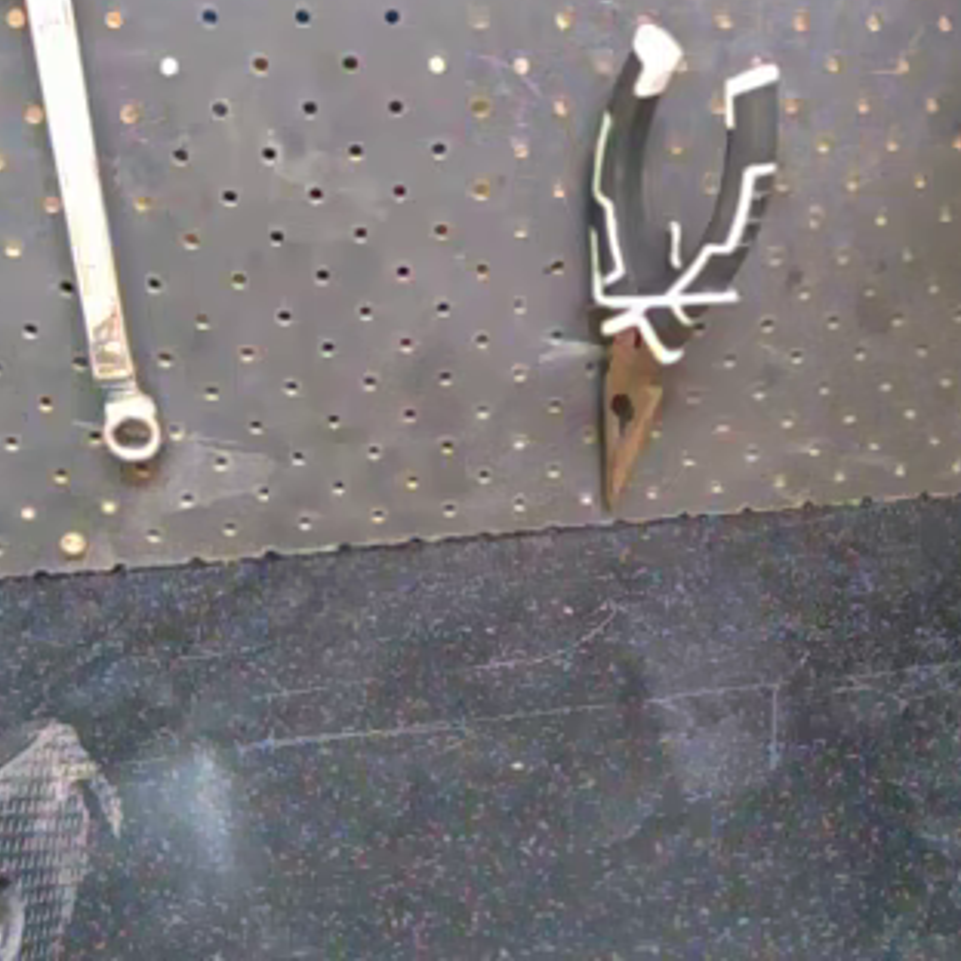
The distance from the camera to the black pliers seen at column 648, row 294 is 33.6 centimetres.
